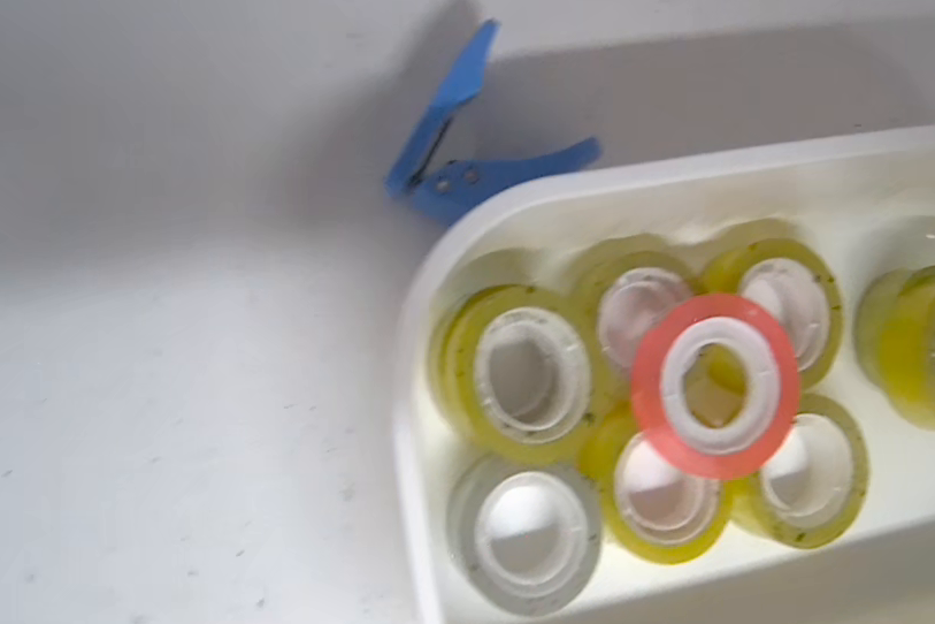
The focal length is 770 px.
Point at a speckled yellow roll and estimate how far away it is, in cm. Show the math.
Position in the image: (776, 272)
Edges: (735, 245), (838, 347)
Span in the image = √((838 − 735)² + (347 − 245)²) = 145 px
True span ≈ 4.8 cm
Depth = focal length × true span / span in the image = 770 × 4.8 / 145 = 25.5 cm
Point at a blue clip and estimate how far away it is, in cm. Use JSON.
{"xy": [438, 185], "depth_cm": 23.2}
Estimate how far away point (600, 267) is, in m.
0.25
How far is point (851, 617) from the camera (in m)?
0.28
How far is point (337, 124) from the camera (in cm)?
24.6
